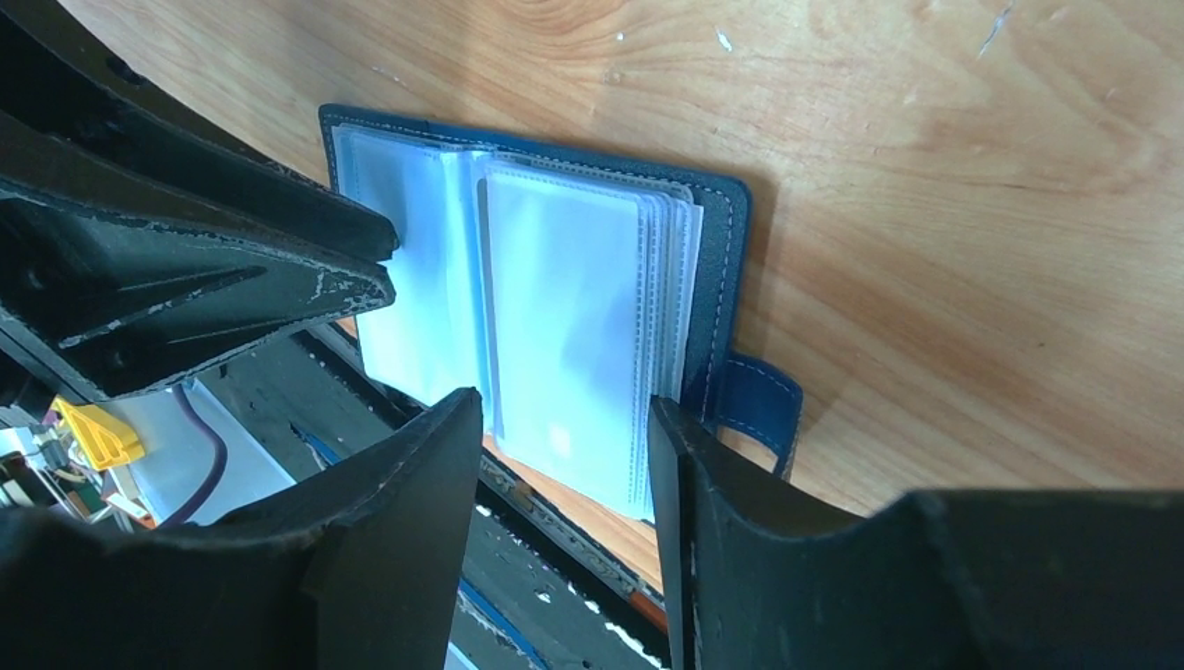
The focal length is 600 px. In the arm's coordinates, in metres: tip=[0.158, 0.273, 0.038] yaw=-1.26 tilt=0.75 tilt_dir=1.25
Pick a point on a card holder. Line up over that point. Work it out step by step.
Card holder: at (564, 264)
Spot straight below the gripper: (595, 380)
Gap right in the image ≈ -0.009 m
Gap up in the image ≈ 0.031 m
Image right, in the arm's axes = (cos(yaw), sin(yaw)) = (cos(-1.26), sin(-1.26)) = (0.306, -0.952)
Image up, in the arm's axes = (-sin(yaw), cos(yaw)) = (0.952, 0.306)
Move = gap right * image right + gap up * image up = -0.009 * (0.306, -0.952) + 0.031 * (0.952, 0.306) = (0.027, 0.018) m
Target = tip + move = (0.158, 0.273) + (0.027, 0.018) = (0.185, 0.291) m
Length of the move = sqrt(0.027^2 + 0.018^2) = 0.032 m
Lined up to begin with (within 0.02 m)? 0.032 >= 0.02, so no
